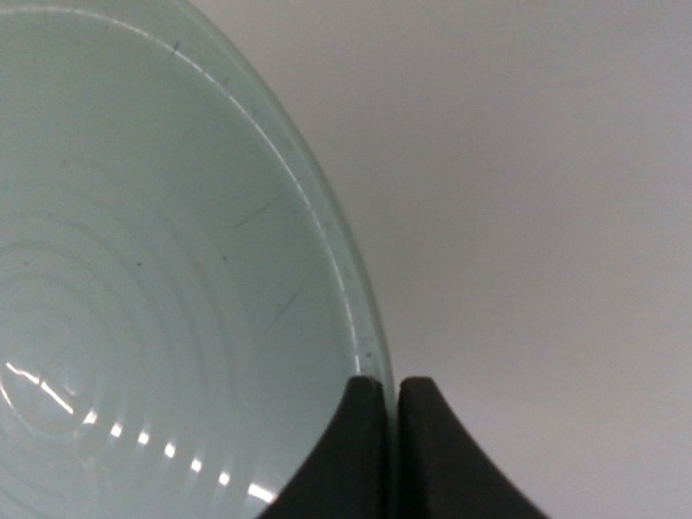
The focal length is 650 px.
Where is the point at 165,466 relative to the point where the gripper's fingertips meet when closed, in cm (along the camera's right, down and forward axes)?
(-4.5, 1.1, 2.0)

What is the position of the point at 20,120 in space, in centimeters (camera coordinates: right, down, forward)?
(-6.9, -3.0, 13.9)

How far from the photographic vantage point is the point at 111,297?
0.138 meters

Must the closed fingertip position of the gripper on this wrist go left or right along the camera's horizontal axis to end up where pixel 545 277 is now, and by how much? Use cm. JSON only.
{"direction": "right", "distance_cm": 5.8}

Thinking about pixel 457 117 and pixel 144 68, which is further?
pixel 457 117

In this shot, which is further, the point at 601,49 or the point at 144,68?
the point at 601,49

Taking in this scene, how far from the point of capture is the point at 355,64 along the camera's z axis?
9.03 inches

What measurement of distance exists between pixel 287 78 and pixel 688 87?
13.1 centimetres

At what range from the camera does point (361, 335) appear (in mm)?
228

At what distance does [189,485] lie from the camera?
13.8 cm

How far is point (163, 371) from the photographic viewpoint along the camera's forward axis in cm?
13.7

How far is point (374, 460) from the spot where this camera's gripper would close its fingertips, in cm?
3.1

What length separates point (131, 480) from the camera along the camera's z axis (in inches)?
5.57

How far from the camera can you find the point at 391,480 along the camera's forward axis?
11.2 cm

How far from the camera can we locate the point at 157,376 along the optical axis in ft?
0.452

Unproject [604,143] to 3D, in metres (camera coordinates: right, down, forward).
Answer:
(0.082, -0.037, 0.208)

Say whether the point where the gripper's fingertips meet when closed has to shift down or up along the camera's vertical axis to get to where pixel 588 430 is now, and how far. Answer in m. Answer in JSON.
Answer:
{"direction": "down", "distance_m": 0.021}

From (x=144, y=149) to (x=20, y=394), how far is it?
0.063 m

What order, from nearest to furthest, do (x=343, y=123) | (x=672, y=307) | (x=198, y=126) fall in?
(x=198, y=126) → (x=672, y=307) → (x=343, y=123)

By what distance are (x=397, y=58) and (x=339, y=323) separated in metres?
0.098

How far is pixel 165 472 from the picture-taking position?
13.9cm

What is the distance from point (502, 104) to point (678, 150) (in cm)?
5.6

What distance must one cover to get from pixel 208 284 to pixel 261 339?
0.016 metres

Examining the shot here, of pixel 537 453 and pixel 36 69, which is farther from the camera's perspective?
pixel 537 453

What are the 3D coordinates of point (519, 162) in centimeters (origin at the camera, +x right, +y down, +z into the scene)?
(5.7, -3.2, 21.5)

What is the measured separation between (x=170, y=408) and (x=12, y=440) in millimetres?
42

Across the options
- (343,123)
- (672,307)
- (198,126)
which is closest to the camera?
(198,126)
